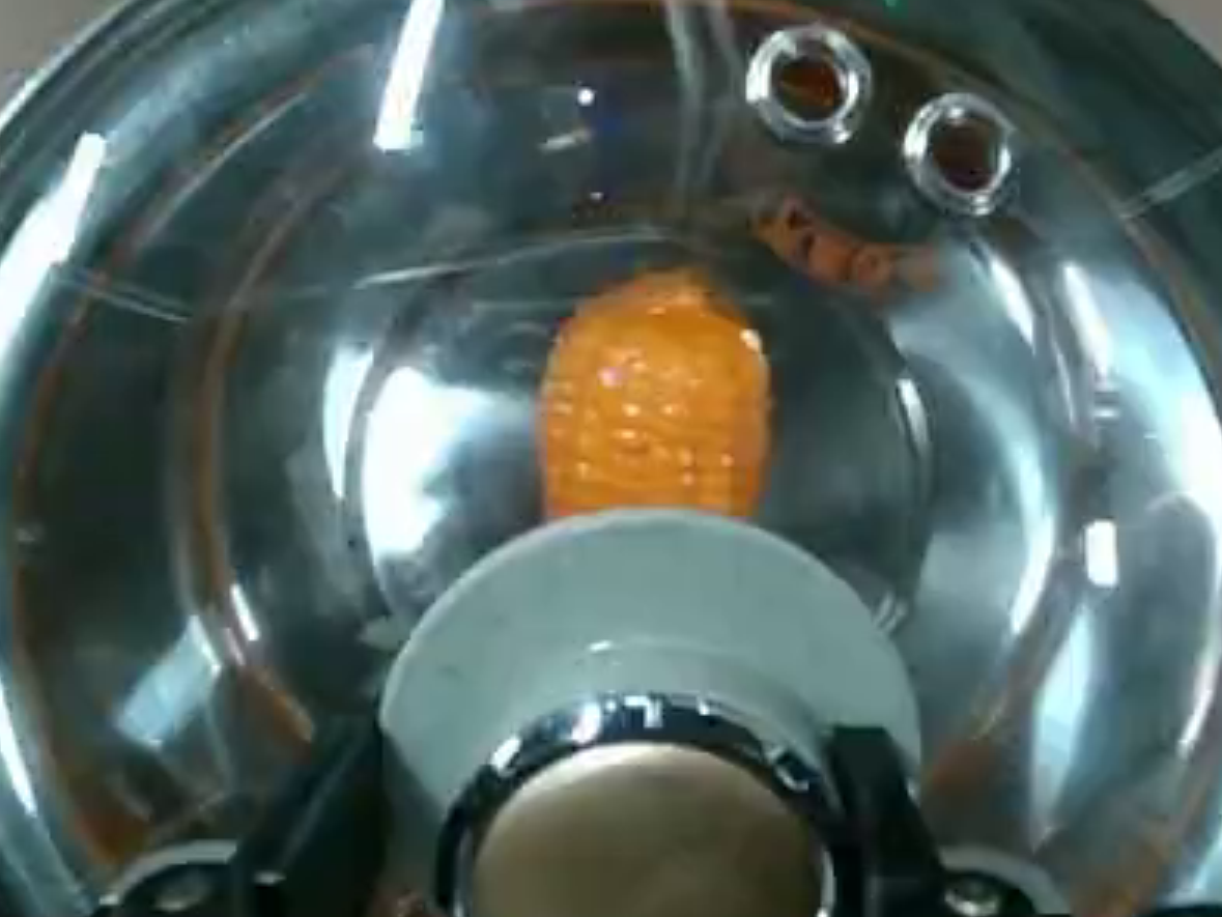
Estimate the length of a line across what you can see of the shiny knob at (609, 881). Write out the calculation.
Physical size ≈ 4.2 cm
Edges: (443, 881), (834, 881)
Size in pixels = 834 - 443 = 391 px
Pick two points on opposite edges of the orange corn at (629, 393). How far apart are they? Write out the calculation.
Physical size ≈ 4.1 cm
Edges: (539, 393), (772, 393)
Size in pixels = 772 - 539 = 233 px
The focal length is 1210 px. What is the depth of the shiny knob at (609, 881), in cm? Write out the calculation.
Depth = focal length * physical size / size in pixels = 1210 * 4.2 / 391 = 13.0 cm
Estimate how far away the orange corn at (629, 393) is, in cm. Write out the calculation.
Depth = focal length * physical size / size in pixels = 1210 * 4.1 / 233 = 21.3 cm
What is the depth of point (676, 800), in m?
0.128
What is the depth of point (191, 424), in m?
0.205
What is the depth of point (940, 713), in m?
0.219
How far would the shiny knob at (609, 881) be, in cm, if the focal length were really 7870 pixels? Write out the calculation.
Depth = focal length * physical size / size in pixels = 7870 * 4.2 / 391 = 84.5 cm
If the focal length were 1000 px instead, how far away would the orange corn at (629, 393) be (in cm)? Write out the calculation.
Depth = focal length * physical size / size in pixels = 1000 * 4.1 / 233 = 17.6 cm
